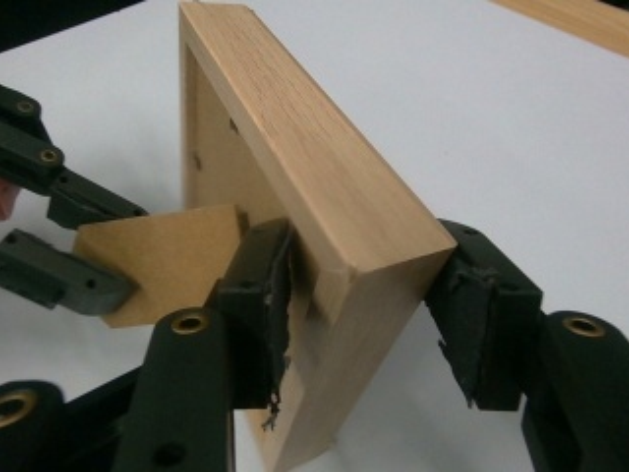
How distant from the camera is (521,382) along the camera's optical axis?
73 millimetres

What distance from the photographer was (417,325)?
7.57 inches

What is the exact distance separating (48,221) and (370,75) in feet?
0.767

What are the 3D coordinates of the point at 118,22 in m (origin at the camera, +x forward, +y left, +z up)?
(0.403, 0.185, 0.202)

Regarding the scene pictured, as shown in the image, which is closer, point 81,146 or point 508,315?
point 508,315

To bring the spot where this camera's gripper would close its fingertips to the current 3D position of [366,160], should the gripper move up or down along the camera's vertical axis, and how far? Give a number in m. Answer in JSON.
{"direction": "up", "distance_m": 0.023}

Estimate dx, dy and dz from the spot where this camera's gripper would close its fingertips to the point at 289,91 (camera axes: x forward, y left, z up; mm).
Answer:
(1, 16, 45)

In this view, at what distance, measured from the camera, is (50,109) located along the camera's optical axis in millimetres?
327

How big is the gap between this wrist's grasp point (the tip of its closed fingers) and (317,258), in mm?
31

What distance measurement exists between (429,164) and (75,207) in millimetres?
185

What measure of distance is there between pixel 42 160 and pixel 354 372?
134mm

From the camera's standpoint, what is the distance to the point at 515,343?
0.072 m

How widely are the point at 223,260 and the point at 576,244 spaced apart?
0.174 meters

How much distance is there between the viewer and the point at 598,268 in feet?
0.657

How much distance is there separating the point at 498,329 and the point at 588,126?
9.62 inches

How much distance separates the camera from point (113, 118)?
12.26 inches

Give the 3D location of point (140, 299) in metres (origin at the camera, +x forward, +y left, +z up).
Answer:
(0.154, 0.062, -0.023)

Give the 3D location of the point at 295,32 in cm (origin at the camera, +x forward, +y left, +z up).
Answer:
(35.9, 1.6, 17.2)

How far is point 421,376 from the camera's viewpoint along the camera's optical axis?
179 mm

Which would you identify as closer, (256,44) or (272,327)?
(272,327)

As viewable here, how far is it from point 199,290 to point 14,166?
0.086 meters

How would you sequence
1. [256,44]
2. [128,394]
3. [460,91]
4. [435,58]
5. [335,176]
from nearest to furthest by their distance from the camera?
[128,394]
[335,176]
[256,44]
[460,91]
[435,58]

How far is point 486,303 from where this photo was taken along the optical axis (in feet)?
0.235

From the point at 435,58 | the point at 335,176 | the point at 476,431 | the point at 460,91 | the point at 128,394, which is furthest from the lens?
the point at 435,58

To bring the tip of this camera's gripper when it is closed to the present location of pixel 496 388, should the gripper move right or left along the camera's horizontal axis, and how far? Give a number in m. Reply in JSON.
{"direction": "right", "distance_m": 0.023}

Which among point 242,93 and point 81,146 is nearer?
point 242,93

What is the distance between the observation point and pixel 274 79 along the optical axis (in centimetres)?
11.7
